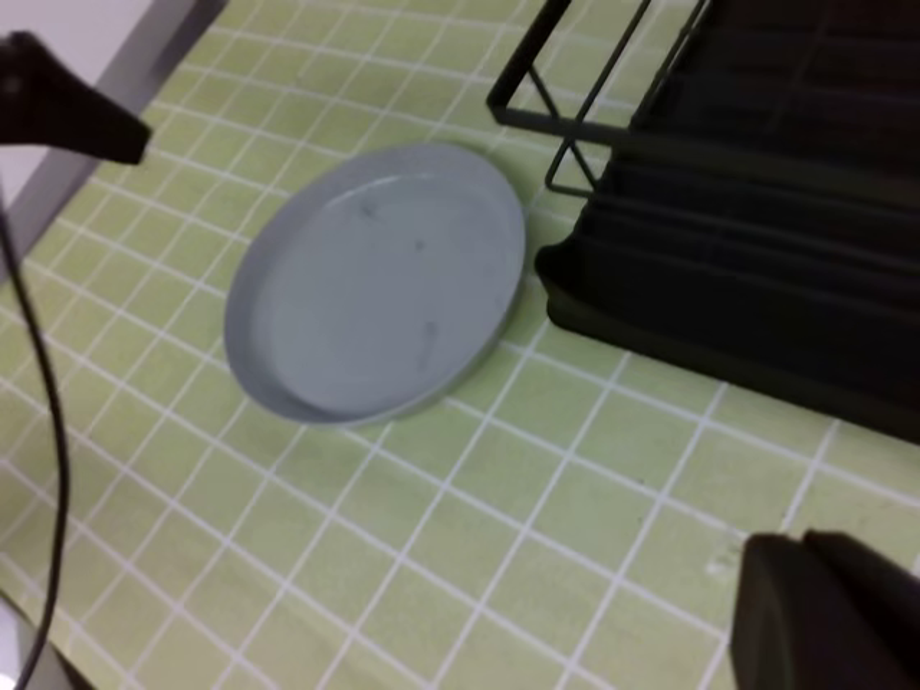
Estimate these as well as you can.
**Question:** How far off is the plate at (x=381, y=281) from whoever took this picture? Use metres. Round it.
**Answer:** 0.50 m

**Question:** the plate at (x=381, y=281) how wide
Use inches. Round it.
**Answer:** 7 in

